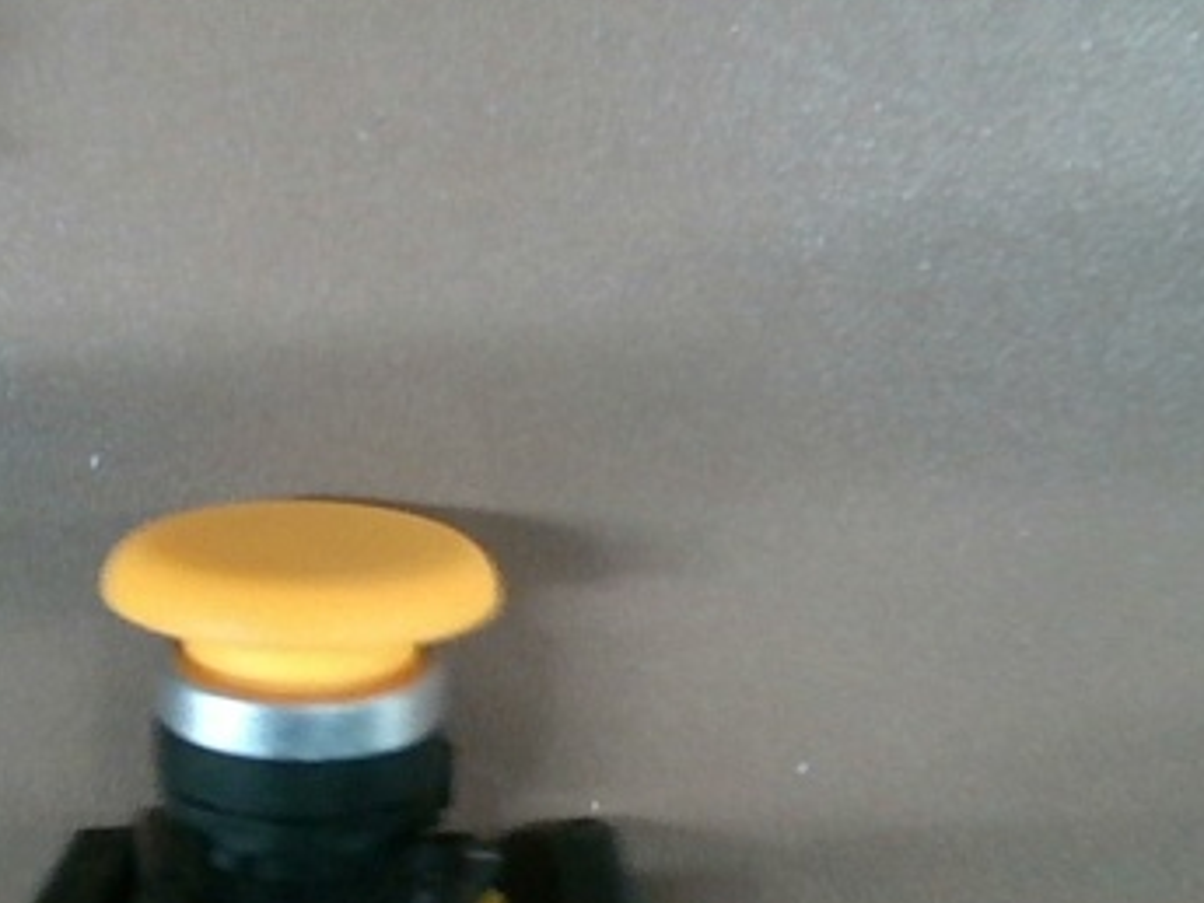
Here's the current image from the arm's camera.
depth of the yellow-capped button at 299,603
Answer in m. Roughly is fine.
0.13 m.

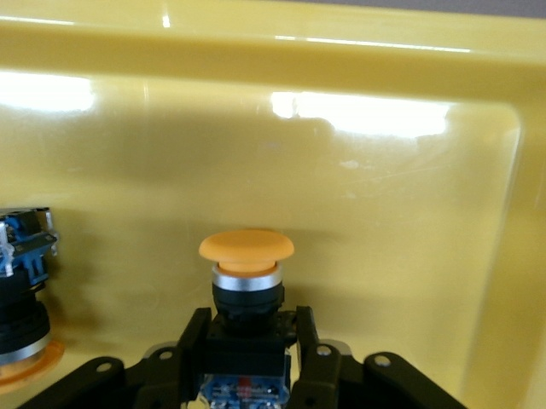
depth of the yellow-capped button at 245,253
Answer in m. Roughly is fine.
0.13 m.

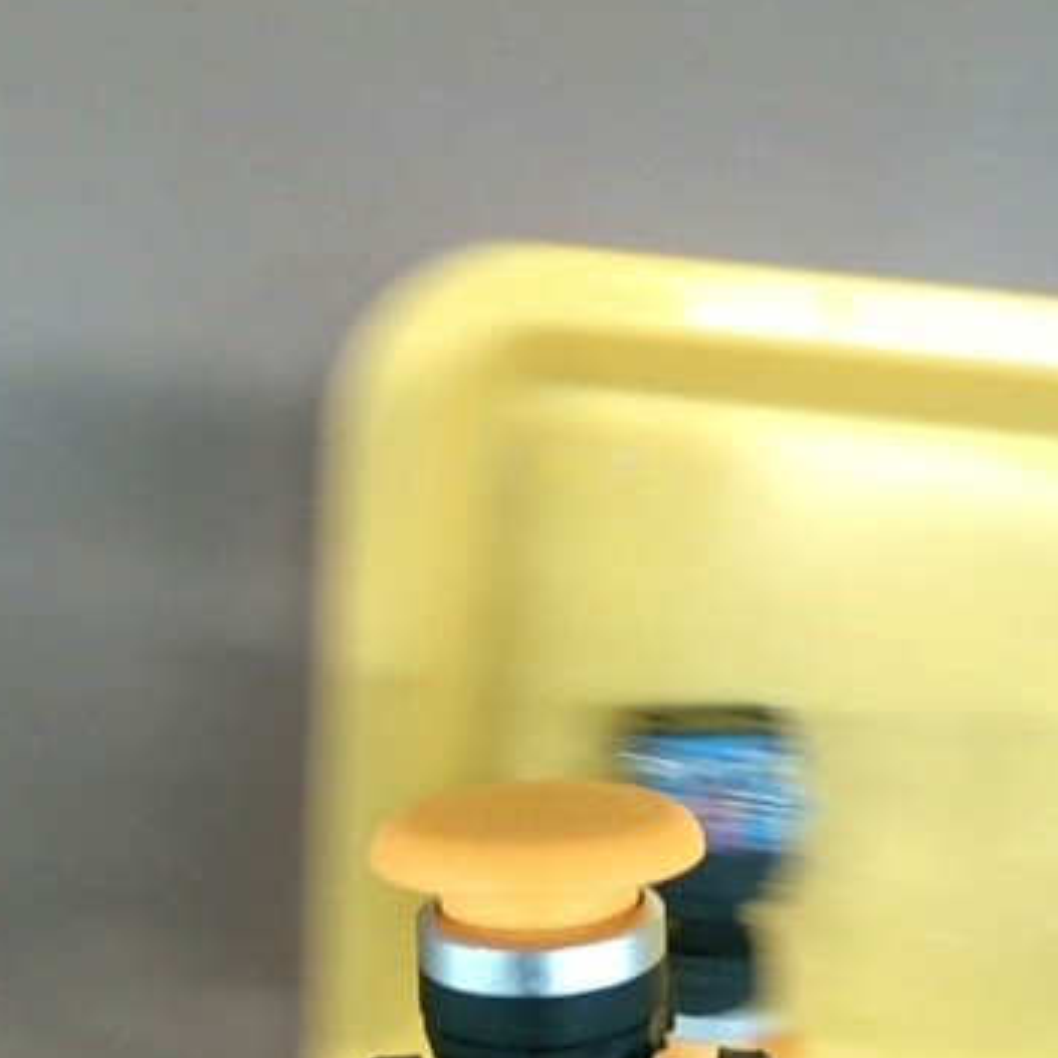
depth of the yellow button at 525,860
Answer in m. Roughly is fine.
0.13 m.

